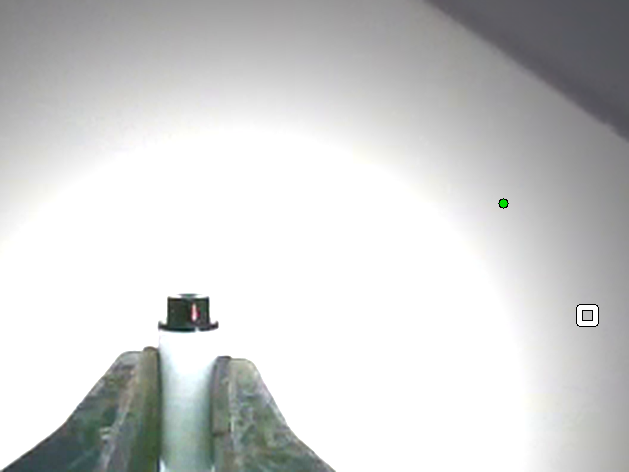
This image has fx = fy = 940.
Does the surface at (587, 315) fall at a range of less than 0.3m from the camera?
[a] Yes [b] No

b

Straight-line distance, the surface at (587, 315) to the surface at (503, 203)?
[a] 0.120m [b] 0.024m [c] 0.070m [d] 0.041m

c

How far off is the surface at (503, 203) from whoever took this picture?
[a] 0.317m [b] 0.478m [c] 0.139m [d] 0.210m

b

